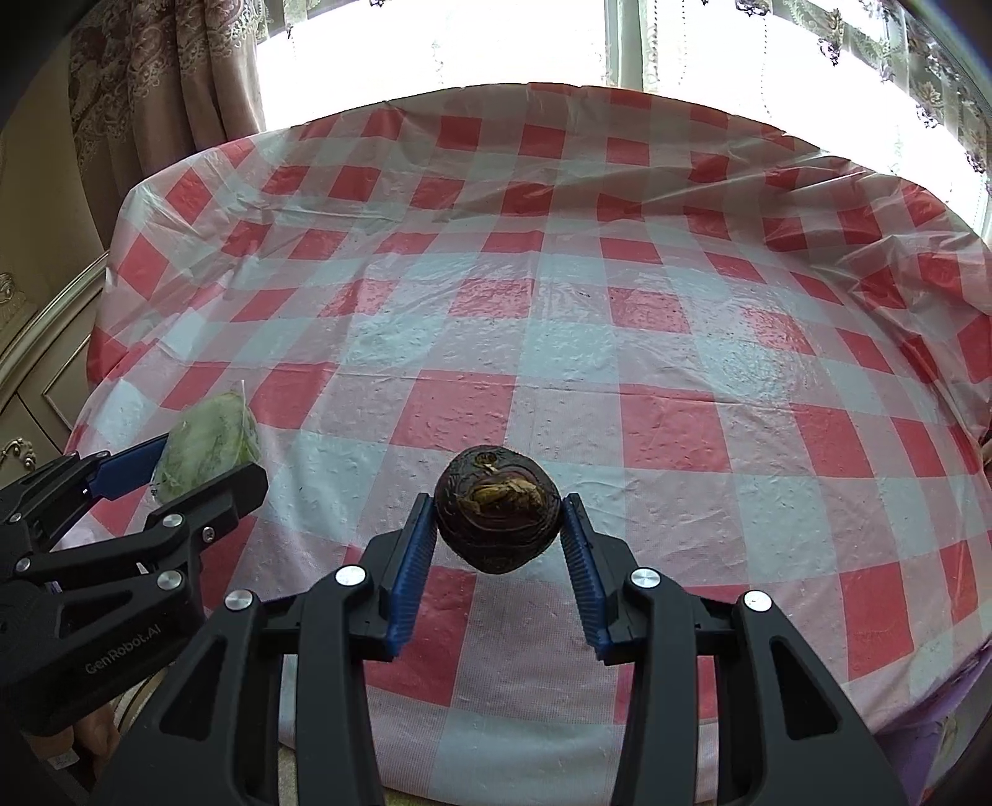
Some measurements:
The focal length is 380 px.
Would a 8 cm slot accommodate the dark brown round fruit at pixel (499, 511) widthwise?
yes
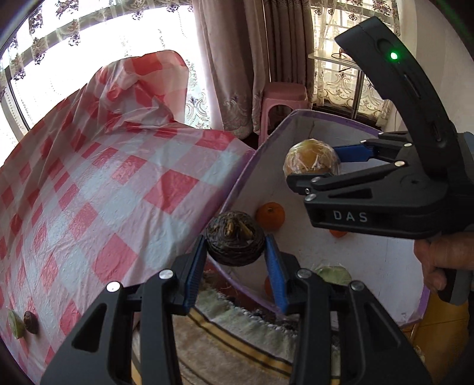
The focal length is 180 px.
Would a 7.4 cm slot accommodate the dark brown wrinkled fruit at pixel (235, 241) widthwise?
yes
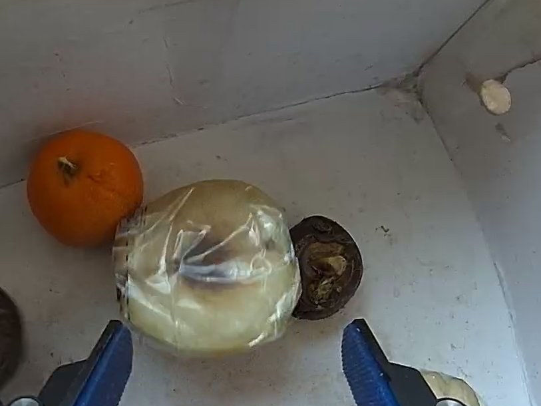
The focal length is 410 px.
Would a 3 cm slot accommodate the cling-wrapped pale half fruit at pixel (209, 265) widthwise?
no
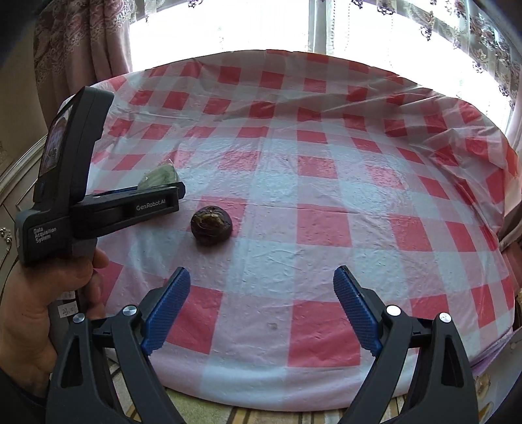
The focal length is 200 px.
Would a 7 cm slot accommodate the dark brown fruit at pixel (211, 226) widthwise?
yes
